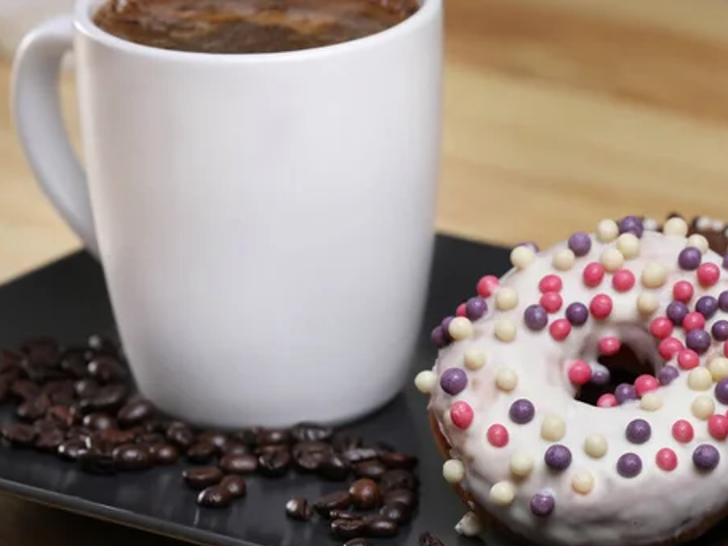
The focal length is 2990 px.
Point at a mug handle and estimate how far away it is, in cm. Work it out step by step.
Location: (50, 125)
Edges: (34, 29), (95, 253)
Size in pixels = √((95 − 34)² + (253 − 29)²) = 232 px
Actual size ≈ 5.5 cm
Depth = focal length × actual size / size in pixels = 2990 × 5.5 / 232 = 70.9 cm
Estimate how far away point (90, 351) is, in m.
0.714
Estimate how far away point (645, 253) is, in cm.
64.4
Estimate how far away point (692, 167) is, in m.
0.842
